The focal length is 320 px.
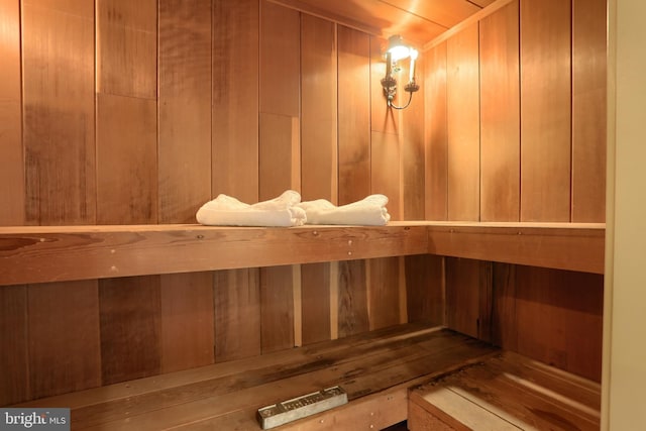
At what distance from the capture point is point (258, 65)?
1180 millimetres

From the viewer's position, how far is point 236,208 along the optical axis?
88 centimetres

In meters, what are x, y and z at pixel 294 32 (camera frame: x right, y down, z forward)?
(-0.11, -0.71, 1.24)

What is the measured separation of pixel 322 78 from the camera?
1.30 m

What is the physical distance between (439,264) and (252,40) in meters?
1.24

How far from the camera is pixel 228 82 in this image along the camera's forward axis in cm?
113

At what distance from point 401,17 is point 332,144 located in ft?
2.01

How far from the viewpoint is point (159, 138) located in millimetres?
1036

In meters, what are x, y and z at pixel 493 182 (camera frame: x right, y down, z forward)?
(0.68, -0.13, 1.28)

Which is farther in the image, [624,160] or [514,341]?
[514,341]

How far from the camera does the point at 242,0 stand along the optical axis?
45.1 inches

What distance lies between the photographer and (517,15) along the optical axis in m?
1.19

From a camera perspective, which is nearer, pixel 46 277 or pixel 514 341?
pixel 46 277

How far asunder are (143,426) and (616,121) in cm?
108

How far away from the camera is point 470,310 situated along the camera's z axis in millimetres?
1390

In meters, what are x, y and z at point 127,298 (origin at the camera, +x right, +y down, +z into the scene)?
(-0.62, 0.26, 1.01)

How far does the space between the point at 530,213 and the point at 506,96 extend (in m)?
0.46

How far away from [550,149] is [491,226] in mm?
396

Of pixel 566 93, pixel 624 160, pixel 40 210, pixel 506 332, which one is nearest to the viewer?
pixel 624 160

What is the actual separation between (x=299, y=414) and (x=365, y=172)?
941mm

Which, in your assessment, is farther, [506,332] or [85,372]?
[506,332]

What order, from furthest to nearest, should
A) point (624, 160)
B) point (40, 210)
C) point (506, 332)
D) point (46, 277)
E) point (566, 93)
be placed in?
point (506, 332), point (566, 93), point (40, 210), point (46, 277), point (624, 160)

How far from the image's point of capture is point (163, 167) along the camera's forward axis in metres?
1.04
